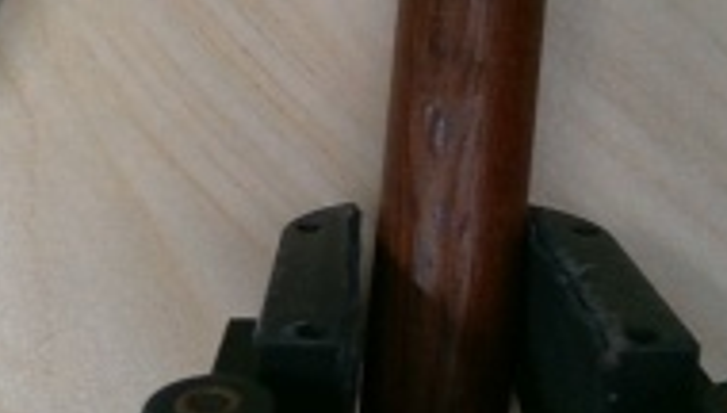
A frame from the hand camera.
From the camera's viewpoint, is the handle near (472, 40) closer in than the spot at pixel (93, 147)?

yes

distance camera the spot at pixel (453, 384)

8.3cm

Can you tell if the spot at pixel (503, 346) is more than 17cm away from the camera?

no

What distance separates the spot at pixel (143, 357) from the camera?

11.4cm

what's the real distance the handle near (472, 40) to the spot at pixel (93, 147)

5.9cm

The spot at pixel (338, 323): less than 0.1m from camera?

yes

